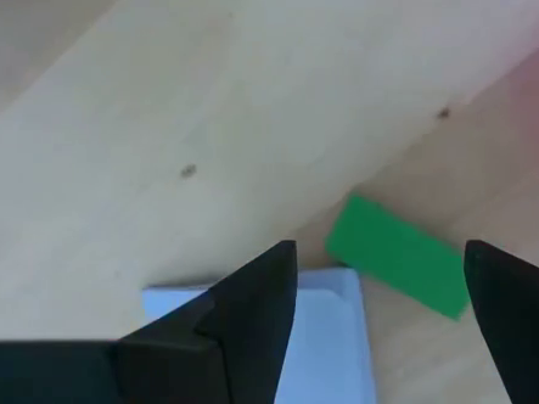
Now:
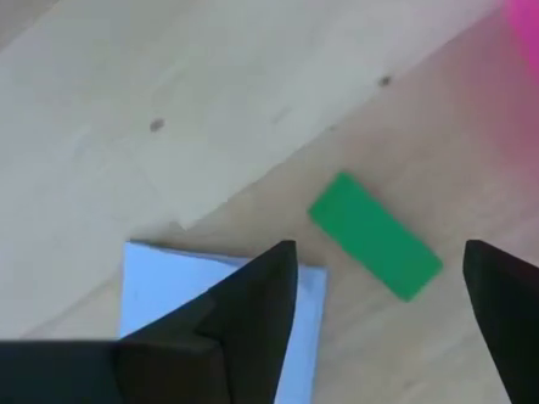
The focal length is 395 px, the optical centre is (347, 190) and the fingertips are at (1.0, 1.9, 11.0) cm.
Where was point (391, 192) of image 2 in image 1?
[449, 231]
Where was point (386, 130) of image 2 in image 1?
[444, 168]
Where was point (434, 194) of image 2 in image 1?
[502, 234]
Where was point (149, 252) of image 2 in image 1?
[169, 295]
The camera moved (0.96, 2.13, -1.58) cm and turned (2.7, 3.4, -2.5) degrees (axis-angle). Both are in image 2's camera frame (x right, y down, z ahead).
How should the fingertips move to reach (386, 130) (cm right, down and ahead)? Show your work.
Same point in image 1: (444, 168)
Lens distortion: small
With the camera's turn undone = (444, 168) rotated by (-2.7, -3.4, 2.5) degrees = (420, 190)
Disparity in y = 190 − 130 = 60 px
Pixels from centre = 190 − 190 = 0 px
Depth = (focal length × move down − pixels from centre × move ahead) / disparity = (395 × 2.13 − 0 × (-1.58)) / 60 = (841.35 − 0) / 60 = 841.35 / 60 = 14.0 cm
Right of the camera = (x − centre x) × depth / focal length = (386 − 347) × 14.0 / 395 = 1.4 cm
Down from the camera = (y − centre y) × depth / focal length = (130 − 190) × 14.0 / 395 = -2.1 cm
Offset = (right, down, depth) − fingertips = (1.4, -2.1, 14.0) − (1.0, 1.9, 11.0) = (0.4, -4.0, 3.0) cm
Between the fingers? no
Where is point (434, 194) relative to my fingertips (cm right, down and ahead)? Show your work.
Same point in image 1: (502, 234)
Lens distortion: small
With the camera's turn undone = (502, 234) rotated by (-2.7, -3.4, 2.5) degrees = (474, 258)
Disparity in y = 258 − 194 = 64 px
Pixels from centre = 258 − 190 = 68 px
Depth = (focal length × move down − pixels from centre × move ahead) / disparity = (395 × 2.13 − 68 × (-1.58)) / 64 = (841.35 − (-107.44)) / 64 = 948.79 / 64 = 14.8 cm
Right of the camera = (x − centre x) × depth / focal length = (434 − 347) × 14.8 / 395 = 3.3 cm
Down from the camera = (y − centre y) × depth / focal length = (194 − 190) × 14.8 / 395 = 0.1 cm
Offset = (right, down, depth) − fingertips = (3.3, 0.1, 14.8) − (1.0, 1.9, 11.0) = (2.3, -1.8, 3.8) cm
Between the fingers? no
